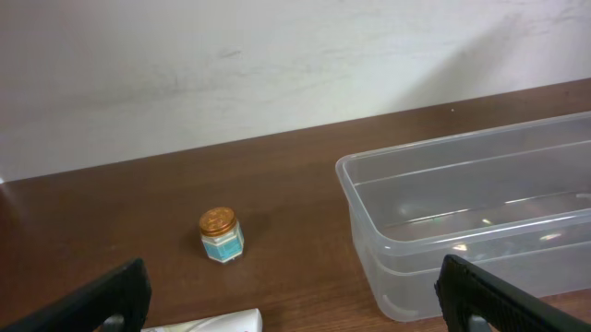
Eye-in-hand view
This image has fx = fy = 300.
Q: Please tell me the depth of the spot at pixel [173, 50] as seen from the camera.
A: The camera is separated from the spot at pixel [173, 50] by 527 millimeters.
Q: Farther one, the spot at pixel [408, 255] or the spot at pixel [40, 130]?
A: Checking the spot at pixel [408, 255] against the spot at pixel [40, 130], the farther from the camera turns out to be the spot at pixel [40, 130].
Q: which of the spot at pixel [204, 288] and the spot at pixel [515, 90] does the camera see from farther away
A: Of the spot at pixel [204, 288] and the spot at pixel [515, 90], the more distant from the viewpoint is the spot at pixel [515, 90].
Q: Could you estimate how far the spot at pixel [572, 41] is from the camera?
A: The distance from the camera to the spot at pixel [572, 41] comes out to 607 millimeters.
